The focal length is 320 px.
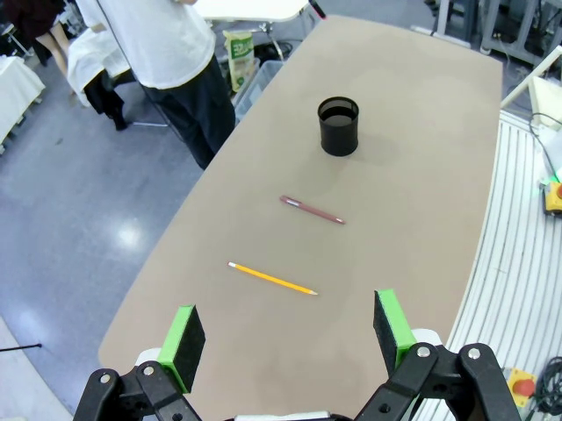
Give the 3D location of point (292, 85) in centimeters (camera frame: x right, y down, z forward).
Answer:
(2.7, -34.6, 79.1)

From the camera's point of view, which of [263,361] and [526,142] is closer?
[263,361]

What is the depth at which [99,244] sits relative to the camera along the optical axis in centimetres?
185.9

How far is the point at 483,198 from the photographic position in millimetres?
573

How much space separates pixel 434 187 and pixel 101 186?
7.227ft

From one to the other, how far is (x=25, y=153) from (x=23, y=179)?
0.400m

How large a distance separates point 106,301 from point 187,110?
122.8cm

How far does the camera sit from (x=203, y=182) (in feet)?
2.315

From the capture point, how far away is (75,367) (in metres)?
1.523

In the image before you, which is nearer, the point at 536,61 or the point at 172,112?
the point at 172,112

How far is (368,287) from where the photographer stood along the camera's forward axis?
54.7 cm

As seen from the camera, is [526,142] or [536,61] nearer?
[526,142]

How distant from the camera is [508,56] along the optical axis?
5.881ft

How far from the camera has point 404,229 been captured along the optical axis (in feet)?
1.904

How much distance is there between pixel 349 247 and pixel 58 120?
3.349m

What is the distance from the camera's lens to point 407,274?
0.543 meters

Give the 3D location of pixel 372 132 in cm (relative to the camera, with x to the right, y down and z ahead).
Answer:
(20.5, -19.2, 68.6)
